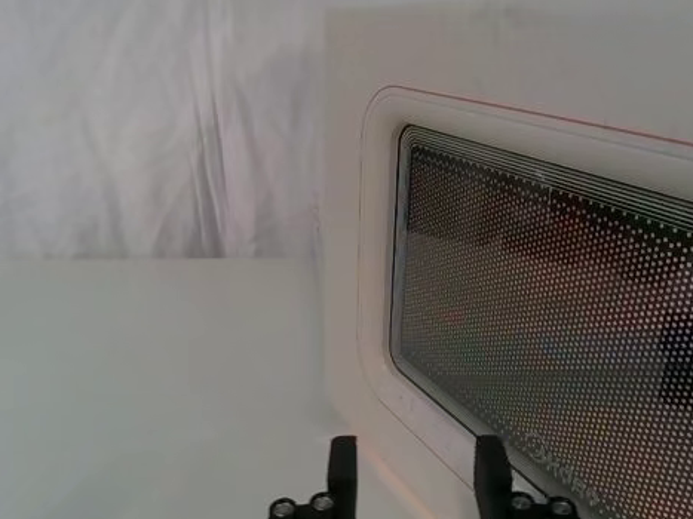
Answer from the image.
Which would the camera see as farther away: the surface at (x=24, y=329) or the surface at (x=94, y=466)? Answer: the surface at (x=24, y=329)
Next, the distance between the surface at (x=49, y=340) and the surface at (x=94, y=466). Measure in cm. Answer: about 17.0 centimeters
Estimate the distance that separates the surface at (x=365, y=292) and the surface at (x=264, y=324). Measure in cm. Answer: about 22.0 centimeters
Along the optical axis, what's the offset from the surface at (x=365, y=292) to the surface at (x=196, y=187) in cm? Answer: about 36.8 centimeters
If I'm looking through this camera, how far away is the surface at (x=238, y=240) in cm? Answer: about 69.8 centimeters
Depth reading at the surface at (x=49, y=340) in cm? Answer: about 48.2 centimeters
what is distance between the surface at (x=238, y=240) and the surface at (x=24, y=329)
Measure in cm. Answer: about 25.7 centimeters
